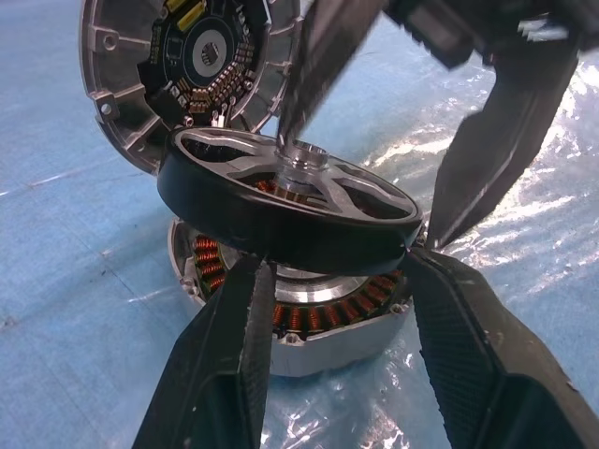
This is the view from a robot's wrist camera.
Along the viewing direction, how far away is the housing at pixel [309, 318]?
Answer:
12.1 centimeters.
Could you estimate how far pixel [191, 79] is from the camera?
Answer:
12.1 centimeters.
Pick the nearer of pixel [28, 326] and pixel [454, 223].
Answer:
Pixel [454, 223].
How far is pixel [454, 223] from the housing at pixel [309, 318]?
Answer:
5.4 centimeters.
For this image, determine the depth of pixel [413, 255].
Answer:
9.8 centimeters.
